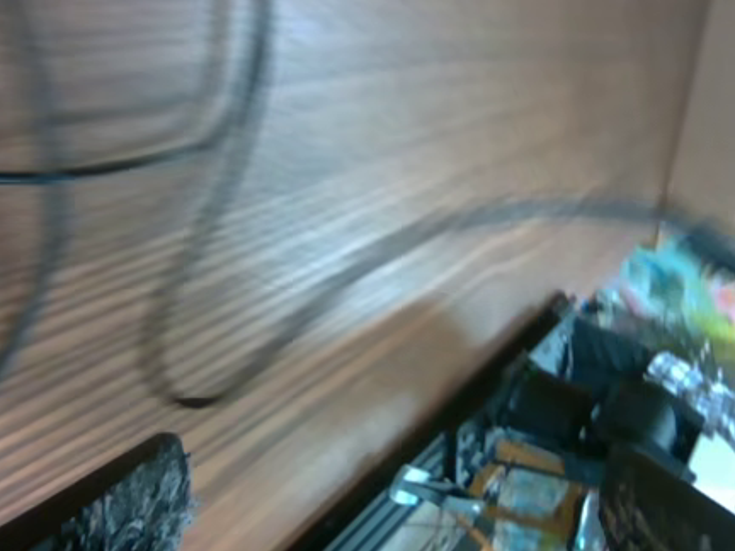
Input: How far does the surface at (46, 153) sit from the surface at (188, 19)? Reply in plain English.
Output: My estimate is 0.067 m.
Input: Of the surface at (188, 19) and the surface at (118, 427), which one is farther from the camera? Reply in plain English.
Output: The farther one is the surface at (118, 427).
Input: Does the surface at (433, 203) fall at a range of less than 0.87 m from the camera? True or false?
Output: true
